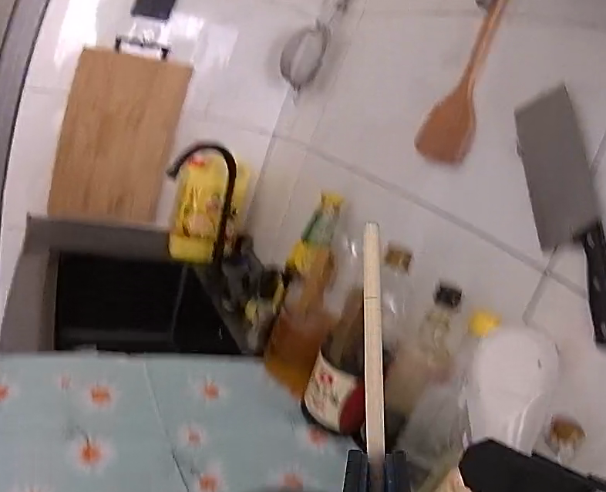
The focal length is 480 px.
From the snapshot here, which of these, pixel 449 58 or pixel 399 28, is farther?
pixel 399 28

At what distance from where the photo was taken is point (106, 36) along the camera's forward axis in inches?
34.70

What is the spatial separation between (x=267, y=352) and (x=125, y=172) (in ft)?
1.788

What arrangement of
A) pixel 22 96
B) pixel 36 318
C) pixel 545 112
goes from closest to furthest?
pixel 545 112 → pixel 36 318 → pixel 22 96

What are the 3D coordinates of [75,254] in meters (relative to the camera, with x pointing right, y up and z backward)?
(-0.485, 0.003, -0.935)

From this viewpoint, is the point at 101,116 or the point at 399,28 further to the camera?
the point at 101,116

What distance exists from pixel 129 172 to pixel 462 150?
711 mm

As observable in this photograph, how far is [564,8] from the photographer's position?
48.3cm

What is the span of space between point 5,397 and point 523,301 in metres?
0.619

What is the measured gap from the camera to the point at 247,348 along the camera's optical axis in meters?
0.764

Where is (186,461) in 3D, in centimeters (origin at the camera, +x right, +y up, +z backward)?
(-13.5, -22.9, -47.8)

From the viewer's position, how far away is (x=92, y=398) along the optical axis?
0.531 m

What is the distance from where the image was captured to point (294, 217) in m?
0.972

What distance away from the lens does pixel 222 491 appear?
1.469ft

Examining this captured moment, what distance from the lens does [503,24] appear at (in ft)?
1.865

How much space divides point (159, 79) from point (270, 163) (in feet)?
1.098

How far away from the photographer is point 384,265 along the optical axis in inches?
22.82
